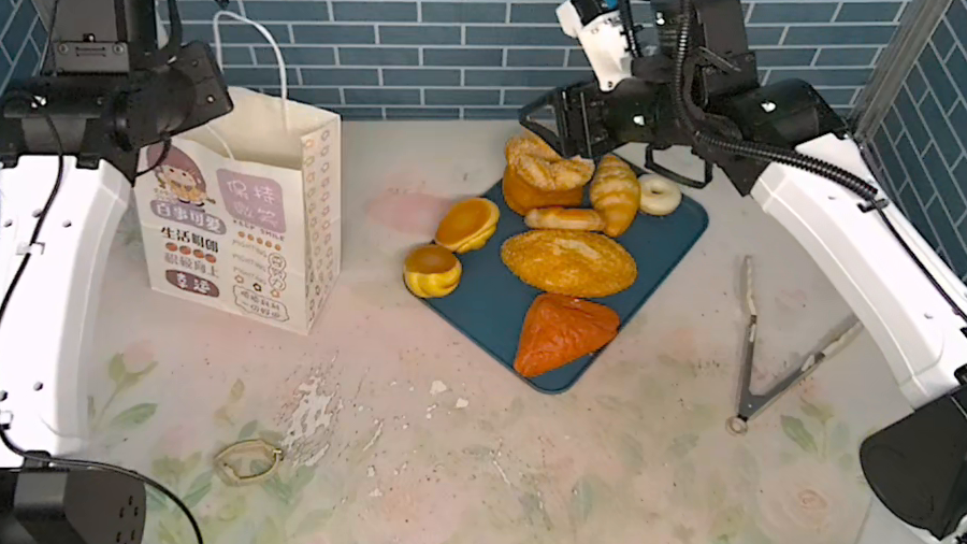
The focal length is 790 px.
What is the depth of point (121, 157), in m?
0.51
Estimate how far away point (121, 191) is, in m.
0.50
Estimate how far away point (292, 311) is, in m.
0.96
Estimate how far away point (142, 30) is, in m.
0.57
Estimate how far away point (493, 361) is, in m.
0.98
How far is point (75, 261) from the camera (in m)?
0.46
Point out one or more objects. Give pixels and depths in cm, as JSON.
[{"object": "large oval seeded bread", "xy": [536, 261], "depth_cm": 101.9}]
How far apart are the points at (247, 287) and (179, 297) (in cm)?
11.2
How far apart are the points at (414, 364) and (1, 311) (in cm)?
59.6
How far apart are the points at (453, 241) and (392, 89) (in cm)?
32.1
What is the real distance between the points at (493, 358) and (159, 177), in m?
0.45
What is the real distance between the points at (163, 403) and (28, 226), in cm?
54.9
